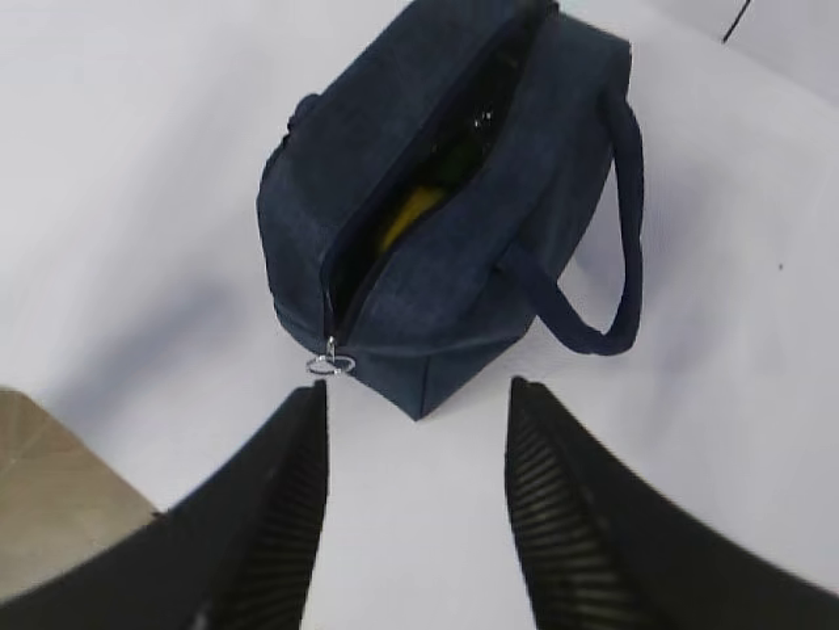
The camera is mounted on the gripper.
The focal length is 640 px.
Input: Is the handle at [519, 265] less than 30 cm from the gripper's fingertips? Answer yes or no.
Output: Yes
